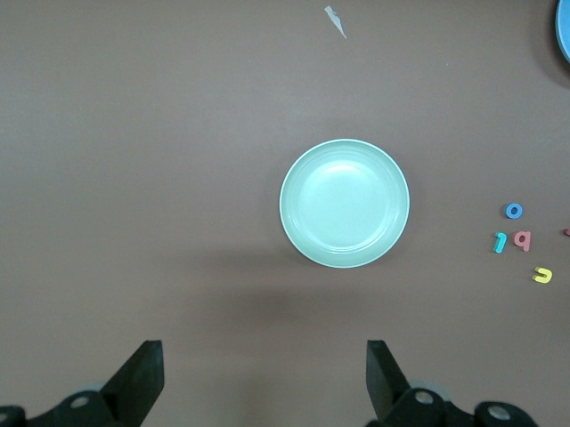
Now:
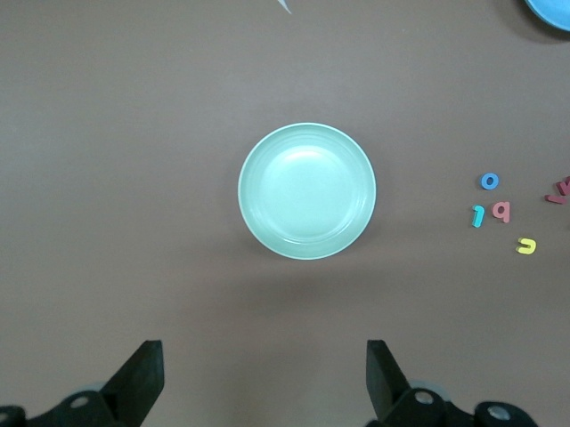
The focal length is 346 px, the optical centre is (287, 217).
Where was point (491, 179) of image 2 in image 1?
[515, 209]
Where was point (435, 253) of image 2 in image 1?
[456, 274]
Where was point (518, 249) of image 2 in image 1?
[535, 277]
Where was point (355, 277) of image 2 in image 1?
[379, 289]
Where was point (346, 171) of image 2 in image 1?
[381, 188]
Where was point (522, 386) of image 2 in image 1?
[528, 411]
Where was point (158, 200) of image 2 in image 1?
[199, 198]
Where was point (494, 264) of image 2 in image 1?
[511, 290]
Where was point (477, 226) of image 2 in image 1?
[499, 252]
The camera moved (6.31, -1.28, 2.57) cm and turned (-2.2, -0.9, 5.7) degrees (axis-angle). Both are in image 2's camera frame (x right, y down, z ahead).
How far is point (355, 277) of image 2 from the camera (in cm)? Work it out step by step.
Same point in image 1: (379, 289)
Lens distortion: small
Without the rotation = (379, 289) rotated by (2.2, 0.9, -5.7) degrees = (390, 266)
Shift in x = 390 − 355 = 35 px
Pixels from centre = 390 − 287 = 103 px
Depth = (focal length × move right − pixels from centre × move ahead) / shift = (346 × 6.31 − 103 × 2.57) / 35 = (2183.26 − 264.71) / 35 = 1918.55 / 35 = 54.8 cm
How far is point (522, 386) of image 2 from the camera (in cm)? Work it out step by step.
Same point in image 1: (528, 411)
Lens distortion: small
Without the rotation = (528, 411) rotated by (2.2, 0.9, -5.7) degrees = (549, 371)
Shift in x = 549 − 522 = 27 px
Pixels from centre = 549 − 287 = 262 px
Depth = (focal length × move right − pixels from centre × move ahead) / shift = (346 × 6.31 − 262 × 2.57) / 27 = (2183.26 − 673.34) / 27 = 1509.92 / 27 = 55.9 cm
